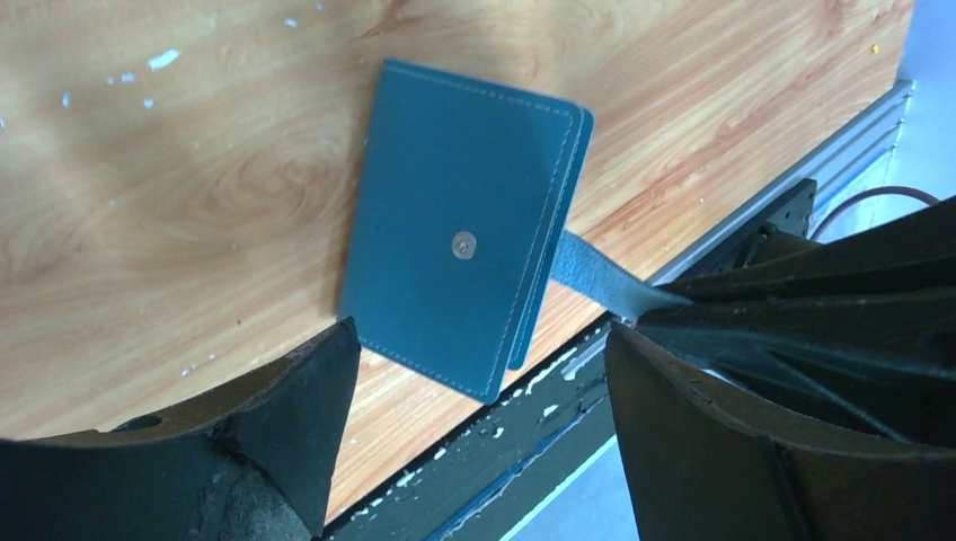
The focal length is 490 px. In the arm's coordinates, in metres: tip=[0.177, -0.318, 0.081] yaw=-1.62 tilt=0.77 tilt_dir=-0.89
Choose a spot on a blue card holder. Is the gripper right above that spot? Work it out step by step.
Blue card holder: pixel (476, 147)
Where the gripper would land: (438, 300)
Offset right in the image ≈ 0.017 m
Offset up in the image ≈ 0.051 m
Image right, in the arm's axes = (cos(yaw), sin(yaw)) = (cos(-1.62), sin(-1.62)) = (-0.049, -0.999)
Image up, in the arm's axes = (-sin(yaw), cos(yaw)) = (0.999, -0.049)
Move = offset right × image right + offset up × image up = 0.017 × (-0.049, -0.999) + 0.051 × (0.999, -0.049) = (0.050, -0.019) m
New position = tip + move = (0.177, -0.318) + (0.050, -0.019) = (0.227, -0.337) m
Length of the move = √(0.050² + (-0.019)²) = 0.053 m
Lined up (within 0.02 m)? 0.053 ≥ 0.02, so no
